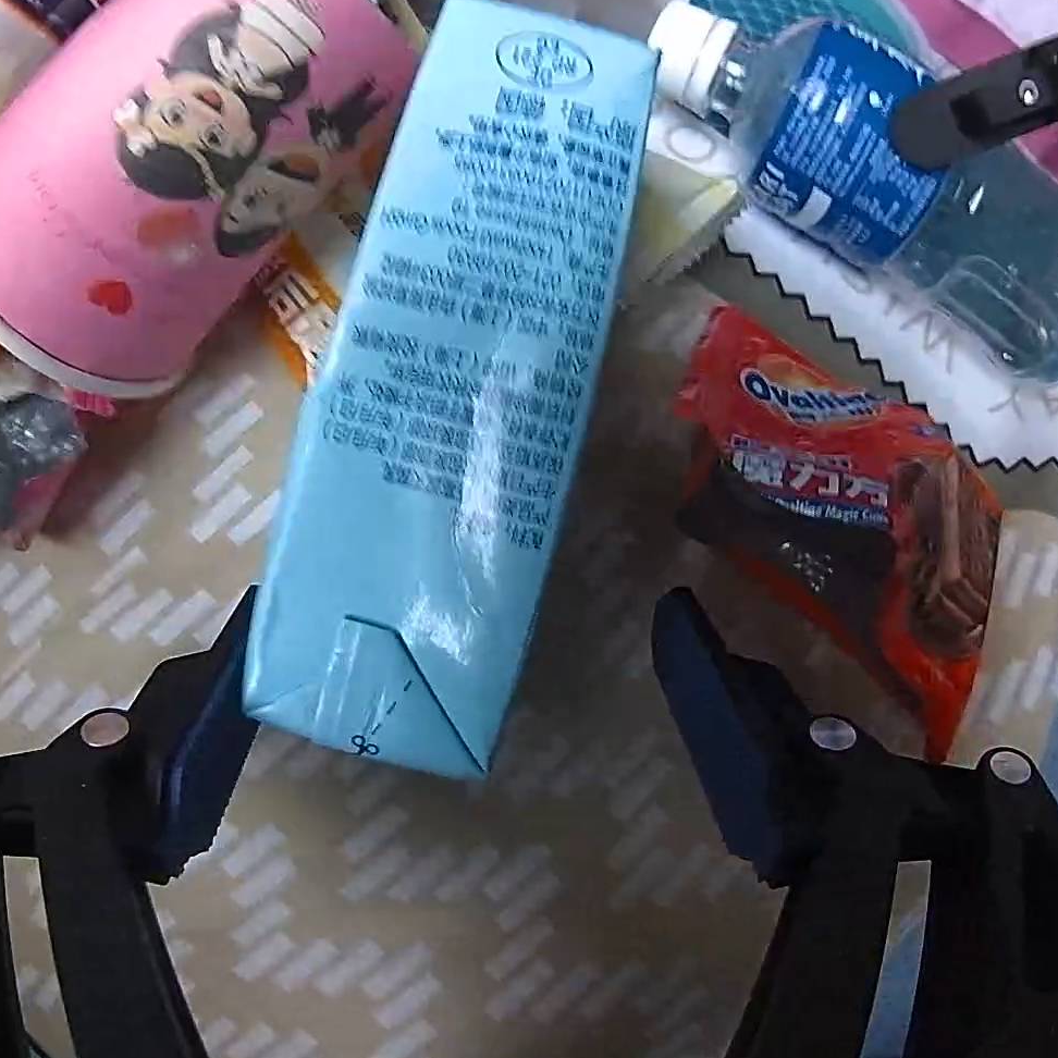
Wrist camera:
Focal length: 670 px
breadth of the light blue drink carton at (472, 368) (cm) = 4
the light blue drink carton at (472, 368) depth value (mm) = 89
